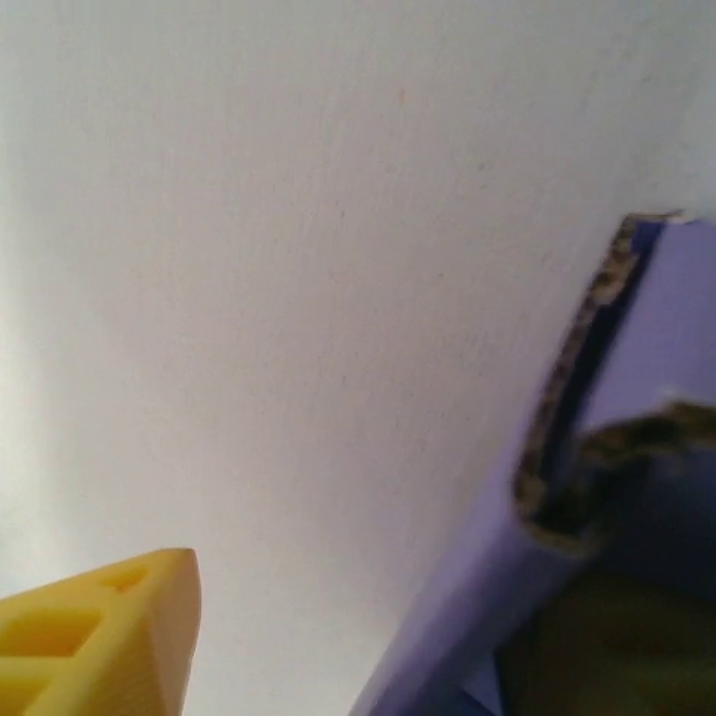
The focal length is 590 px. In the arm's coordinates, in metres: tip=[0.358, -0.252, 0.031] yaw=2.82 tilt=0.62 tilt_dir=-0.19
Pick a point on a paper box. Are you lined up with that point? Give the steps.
Paper box: at (715, 343)
Spot straight below the gripper: (399, 515)
Error right in the image ≈ 0.037 m
Error up in the image ≈ 0.051 m
Image right, in the arm's axes = (cos(yaw), sin(yaw)) = (cos(2.82), sin(2.82)) = (-0.949, 0.316)
Image up, in the arm's axes = (-sin(yaw), cos(yaw)) = (-0.316, -0.949)
Move = error right × image right + error up × image up = 0.037 × (-0.949, 0.316) + 0.051 × (-0.316, -0.949) = (-0.051, -0.037) m
New position = tip + move = (0.358, -0.252) + (-0.051, -0.037) = (0.307, -0.289) m
Distance to move = √((-0.051)² + (-0.037)²) = 0.063 m
Lined up (within 0.02 m)? 0.063 ≥ 0.02, so no
